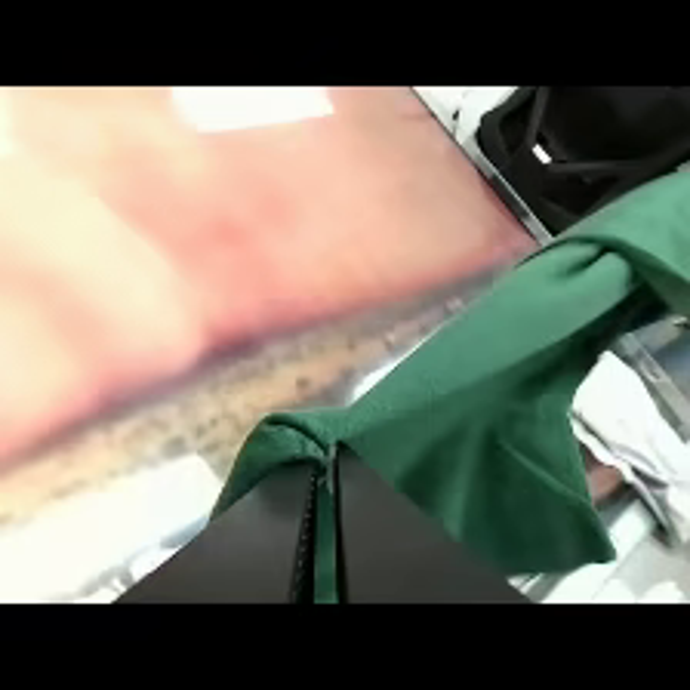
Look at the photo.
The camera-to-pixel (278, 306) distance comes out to 85.1 centimeters.
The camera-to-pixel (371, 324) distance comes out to 91.3 centimeters.
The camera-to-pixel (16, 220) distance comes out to 73.5 centimeters.
